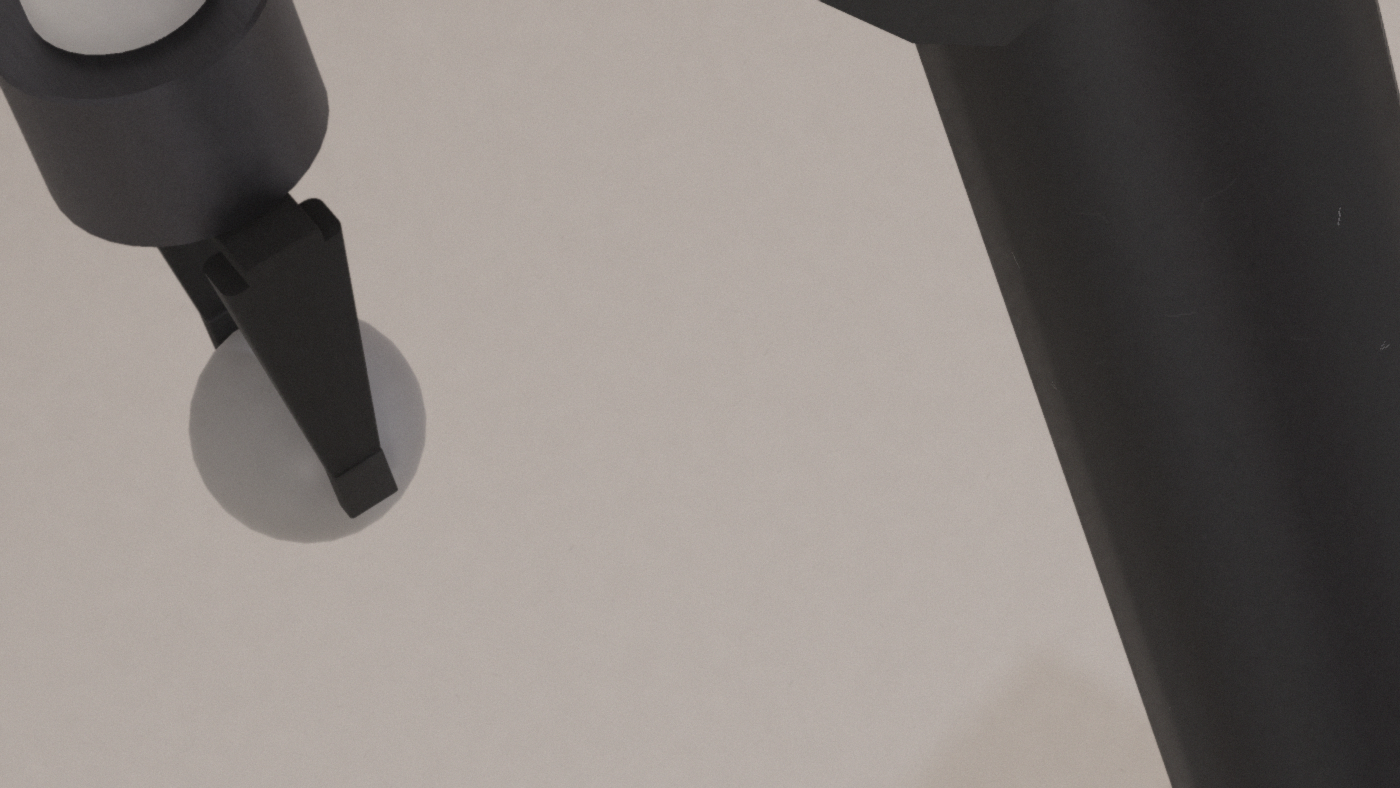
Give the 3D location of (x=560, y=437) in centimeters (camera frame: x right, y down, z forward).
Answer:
(-8.2, 2.5, 234.7)

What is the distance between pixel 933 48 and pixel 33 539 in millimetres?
1773

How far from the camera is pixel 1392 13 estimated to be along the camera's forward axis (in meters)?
2.42

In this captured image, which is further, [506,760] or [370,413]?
[506,760]

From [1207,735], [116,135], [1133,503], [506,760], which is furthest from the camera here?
[506,760]

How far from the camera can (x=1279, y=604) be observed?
74.4 cm

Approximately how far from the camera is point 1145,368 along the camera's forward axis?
2.304 feet

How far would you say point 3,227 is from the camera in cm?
256.0

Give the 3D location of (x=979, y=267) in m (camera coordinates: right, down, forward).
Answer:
(0.165, -0.075, 2.361)

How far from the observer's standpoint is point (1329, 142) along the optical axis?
2.213 ft

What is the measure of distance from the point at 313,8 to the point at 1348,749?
1.92m

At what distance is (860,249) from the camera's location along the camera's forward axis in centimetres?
239.0

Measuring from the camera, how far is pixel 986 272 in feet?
7.73

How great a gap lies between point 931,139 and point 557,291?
9.67 inches

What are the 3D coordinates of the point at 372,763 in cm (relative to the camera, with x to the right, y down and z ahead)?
(-18.2, 20.5, 222.5)

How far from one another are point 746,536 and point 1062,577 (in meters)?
0.19

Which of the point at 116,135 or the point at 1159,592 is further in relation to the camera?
the point at 116,135

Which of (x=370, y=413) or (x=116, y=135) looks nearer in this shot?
(x=116, y=135)

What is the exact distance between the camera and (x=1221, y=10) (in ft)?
2.11

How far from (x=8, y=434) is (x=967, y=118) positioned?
182.9 cm

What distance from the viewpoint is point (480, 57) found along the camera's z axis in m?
2.56

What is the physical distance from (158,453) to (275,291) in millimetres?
1410

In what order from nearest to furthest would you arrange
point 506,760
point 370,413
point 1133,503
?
point 1133,503
point 370,413
point 506,760
